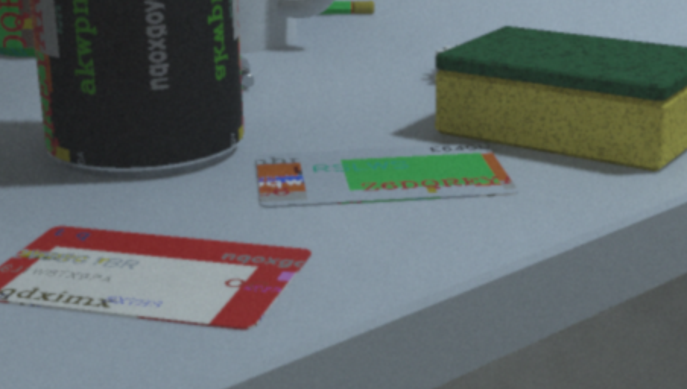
### the depth at the card at x=145, y=277? In metres, please. A rough figure will do.
Roughly 0.34 m.

### what depth is the sponge at x=578, y=94 at
In metres, please. A rough figure will do.
Roughly 0.43 m.

### Say which is more distant from the camera: the surface at x=423, y=75 or the can at x=134, y=3.
The surface at x=423, y=75.

### So how far away from us is the surface at x=254, y=20 in this picture? In metres, please. A rough figure will do.
Roughly 0.59 m.

### distance camera the surface at x=236, y=22
In metres, please. A rough figure will do.
Roughly 0.44 m.

### How much farther than the surface at x=360, y=281 is the surface at x=639, y=167 from the camera? In metres, please. A rough figure will do.
Roughly 0.08 m.

